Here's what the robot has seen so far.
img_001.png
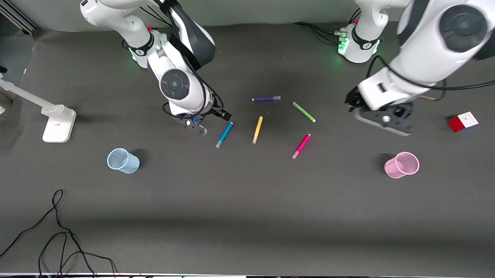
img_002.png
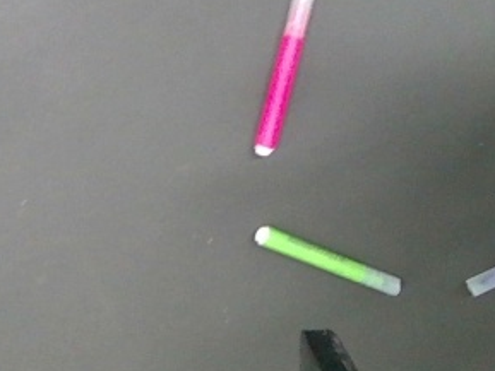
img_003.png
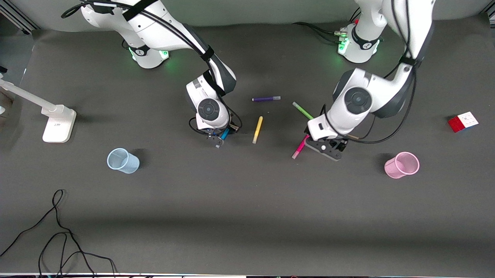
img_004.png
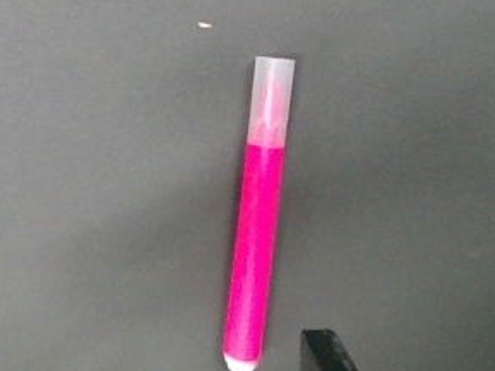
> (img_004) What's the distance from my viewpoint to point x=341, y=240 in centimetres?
about 29.8 centimeters
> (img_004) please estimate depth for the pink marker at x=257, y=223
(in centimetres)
about 27.8 centimeters
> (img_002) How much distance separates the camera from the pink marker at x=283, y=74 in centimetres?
about 52.9 centimeters
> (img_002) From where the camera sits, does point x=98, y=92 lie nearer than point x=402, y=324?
yes
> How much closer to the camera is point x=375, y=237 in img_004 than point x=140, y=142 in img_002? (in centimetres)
23.5 centimeters
